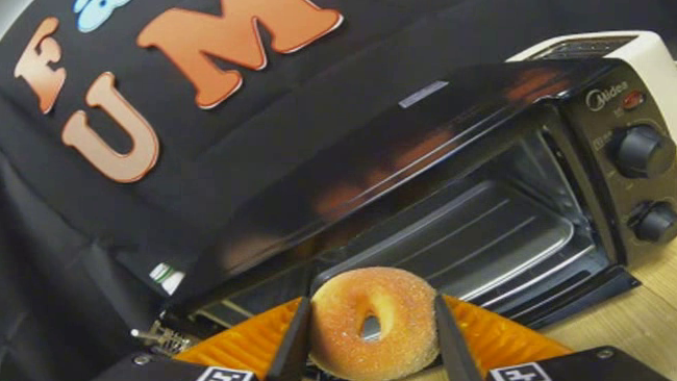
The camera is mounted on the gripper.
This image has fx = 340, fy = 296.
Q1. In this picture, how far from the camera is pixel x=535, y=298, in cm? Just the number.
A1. 19.9

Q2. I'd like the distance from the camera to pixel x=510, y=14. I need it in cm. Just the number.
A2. 54.6

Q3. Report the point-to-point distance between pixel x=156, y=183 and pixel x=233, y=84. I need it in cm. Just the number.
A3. 36.1

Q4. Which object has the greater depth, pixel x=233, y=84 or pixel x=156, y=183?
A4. pixel x=156, y=183

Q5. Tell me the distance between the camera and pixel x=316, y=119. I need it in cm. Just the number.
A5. 69.3

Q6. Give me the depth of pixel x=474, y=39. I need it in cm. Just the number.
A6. 58.5

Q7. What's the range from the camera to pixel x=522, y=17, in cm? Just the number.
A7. 54.5

